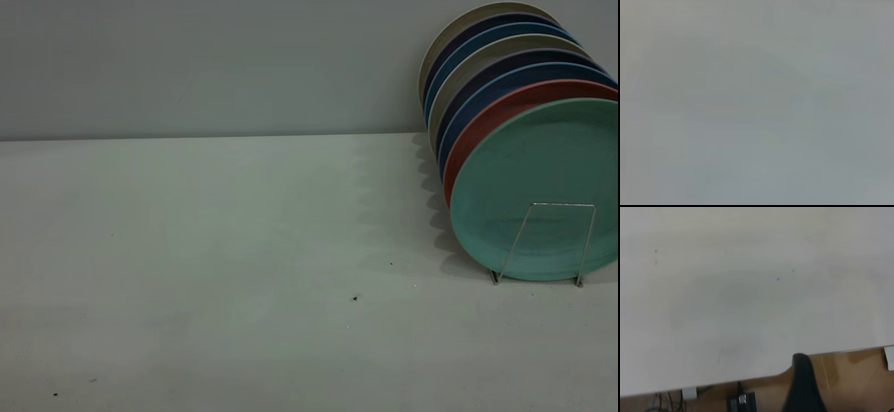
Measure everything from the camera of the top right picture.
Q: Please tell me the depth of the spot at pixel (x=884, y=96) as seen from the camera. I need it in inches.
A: About 18.3 in
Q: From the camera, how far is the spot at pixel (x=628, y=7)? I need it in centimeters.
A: About 48.3 cm
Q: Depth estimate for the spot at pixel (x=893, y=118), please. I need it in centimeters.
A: About 45.6 cm
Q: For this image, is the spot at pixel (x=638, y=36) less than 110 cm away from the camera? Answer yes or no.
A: Yes
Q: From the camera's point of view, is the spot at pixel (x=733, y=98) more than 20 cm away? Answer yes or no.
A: Yes
